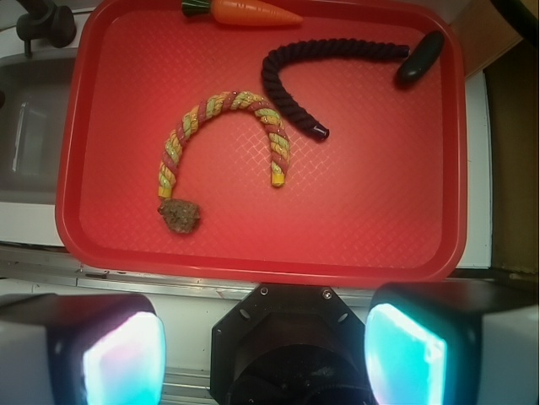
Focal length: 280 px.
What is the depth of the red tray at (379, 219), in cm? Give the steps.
True size ≈ 41.3 cm
Edges: (63, 143), (466, 143)
Size in pixels = 466 - 63 = 403 px
Depth = focal length · true size / size in pixels = 280 · 41.3 / 403 = 28.7 cm
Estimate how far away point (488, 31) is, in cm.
23.9
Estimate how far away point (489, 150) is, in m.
0.283
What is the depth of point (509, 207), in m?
0.260
